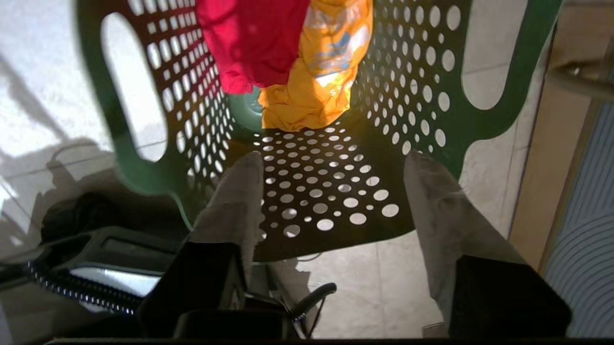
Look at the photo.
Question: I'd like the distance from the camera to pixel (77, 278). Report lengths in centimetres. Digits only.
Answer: 42.0

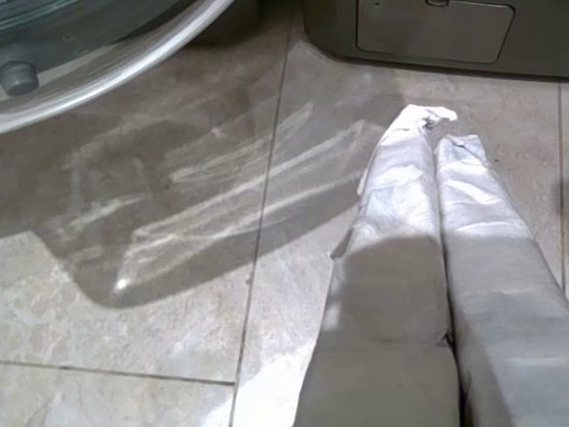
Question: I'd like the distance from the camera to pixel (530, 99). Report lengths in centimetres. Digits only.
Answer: 79.4

